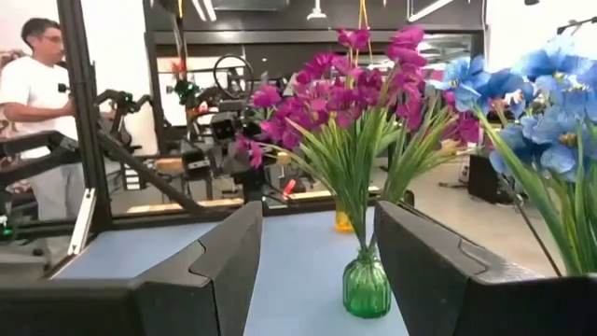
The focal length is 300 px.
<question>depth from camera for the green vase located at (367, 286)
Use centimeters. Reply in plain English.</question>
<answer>Looking through the camera, the green vase located at (367, 286) is about 37 centimeters away.</answer>
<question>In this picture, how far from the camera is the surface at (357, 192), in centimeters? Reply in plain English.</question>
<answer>The surface at (357, 192) lies at roughly 33 centimeters from the camera.</answer>
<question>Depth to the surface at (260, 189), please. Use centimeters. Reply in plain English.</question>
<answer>The surface at (260, 189) is at a depth of 77 centimeters.</answer>
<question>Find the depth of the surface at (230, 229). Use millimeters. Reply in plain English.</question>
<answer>The estimated depth of the surface at (230, 229) from the camera is 81 millimeters.</answer>
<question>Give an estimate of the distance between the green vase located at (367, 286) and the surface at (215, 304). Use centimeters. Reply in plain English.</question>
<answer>Taking depth into account, the green vase located at (367, 286) and the surface at (215, 304) are 36 centimeters apart.</answer>
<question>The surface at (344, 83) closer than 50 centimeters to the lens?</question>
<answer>Yes.</answer>
